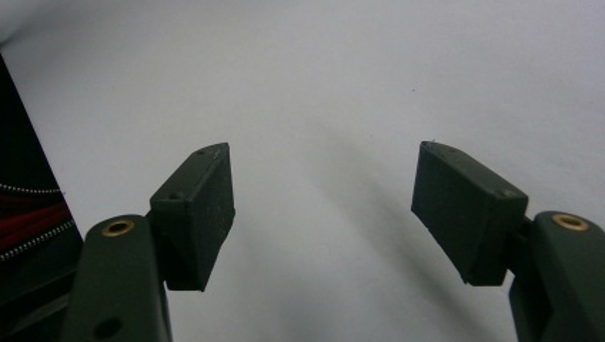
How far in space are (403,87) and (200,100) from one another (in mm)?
122

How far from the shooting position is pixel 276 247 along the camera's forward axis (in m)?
0.147

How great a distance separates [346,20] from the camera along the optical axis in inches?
7.27

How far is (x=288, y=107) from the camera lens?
174mm

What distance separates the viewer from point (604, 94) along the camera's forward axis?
0.128 meters

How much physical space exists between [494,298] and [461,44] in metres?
0.119

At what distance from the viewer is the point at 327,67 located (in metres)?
0.176

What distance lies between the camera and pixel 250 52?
19.9cm

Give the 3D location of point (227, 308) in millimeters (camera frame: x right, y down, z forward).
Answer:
(-34, 64, 143)

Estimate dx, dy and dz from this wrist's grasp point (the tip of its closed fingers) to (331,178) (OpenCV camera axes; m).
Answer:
(0.006, -0.003, 0.038)

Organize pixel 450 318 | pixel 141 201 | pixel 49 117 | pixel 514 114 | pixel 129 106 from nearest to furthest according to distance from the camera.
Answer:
pixel 450 318 → pixel 514 114 → pixel 141 201 → pixel 129 106 → pixel 49 117

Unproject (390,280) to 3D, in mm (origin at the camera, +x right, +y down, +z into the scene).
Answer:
(36, 45, 127)

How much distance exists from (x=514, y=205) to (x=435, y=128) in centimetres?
8.1

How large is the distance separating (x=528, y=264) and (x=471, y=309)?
5.8cm

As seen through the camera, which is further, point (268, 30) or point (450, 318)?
point (268, 30)

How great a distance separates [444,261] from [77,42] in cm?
32.5

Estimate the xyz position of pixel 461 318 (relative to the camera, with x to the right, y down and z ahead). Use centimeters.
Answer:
(5.9, 5.5, 11.4)

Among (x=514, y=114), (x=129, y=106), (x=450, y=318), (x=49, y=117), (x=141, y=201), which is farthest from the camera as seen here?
(x=49, y=117)

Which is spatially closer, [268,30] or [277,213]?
[277,213]

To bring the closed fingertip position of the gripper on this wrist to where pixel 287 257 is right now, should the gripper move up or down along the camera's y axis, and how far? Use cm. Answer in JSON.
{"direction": "down", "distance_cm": 3.4}

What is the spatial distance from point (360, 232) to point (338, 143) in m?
0.046

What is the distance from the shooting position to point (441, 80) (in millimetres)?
152

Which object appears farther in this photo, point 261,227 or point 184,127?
point 184,127

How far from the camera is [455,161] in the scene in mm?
87

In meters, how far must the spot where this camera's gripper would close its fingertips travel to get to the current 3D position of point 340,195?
0.035

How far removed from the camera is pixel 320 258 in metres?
0.139

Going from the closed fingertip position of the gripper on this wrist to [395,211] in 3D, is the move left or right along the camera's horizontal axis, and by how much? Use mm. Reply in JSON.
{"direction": "right", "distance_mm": 32}
